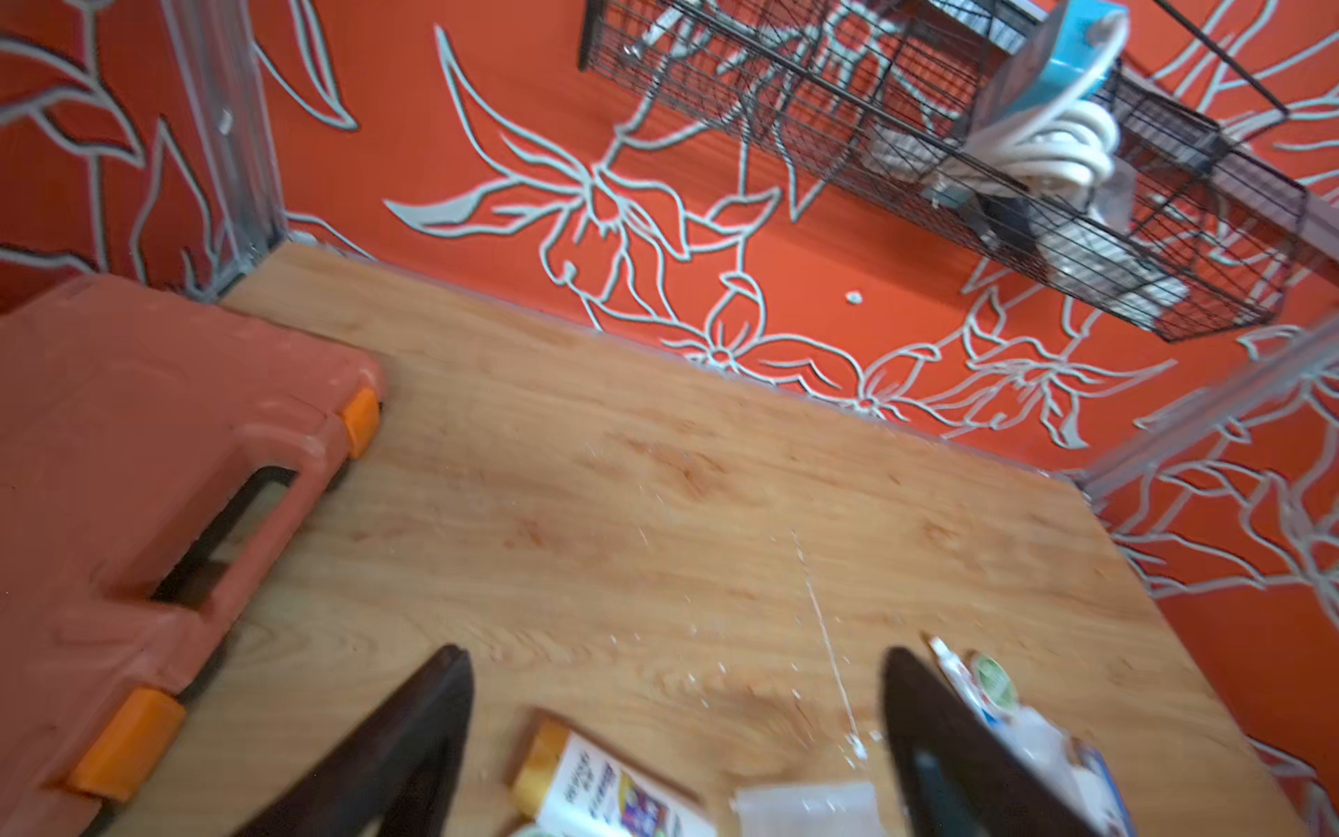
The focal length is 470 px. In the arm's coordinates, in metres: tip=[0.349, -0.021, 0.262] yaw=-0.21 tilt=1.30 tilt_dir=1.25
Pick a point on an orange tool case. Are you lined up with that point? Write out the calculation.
Orange tool case: at (160, 396)
Spot straight below the gripper: (512, 832)
Error right in the image: about -0.247 m
Error up in the image: about 0.165 m
Image right, in the arm's axes = (cos(yaw), sin(yaw)) = (cos(-0.21), sin(-0.21)) = (0.978, -0.208)
Image up, in the arm's axes = (-sin(yaw), cos(yaw)) = (0.208, 0.978)
Move = error right * image right + error up * image up = -0.247 * (0.978, -0.208) + 0.165 * (0.208, 0.978) = (-0.207, 0.213) m
Goal = tip + move = (0.349, -0.021) + (-0.207, 0.213) = (0.142, 0.192) m
Distance to move = sqrt((-0.207)^2 + 0.213^2) = 0.297 m
Lined up (within 0.02 m)? 0.297 >= 0.02, so no
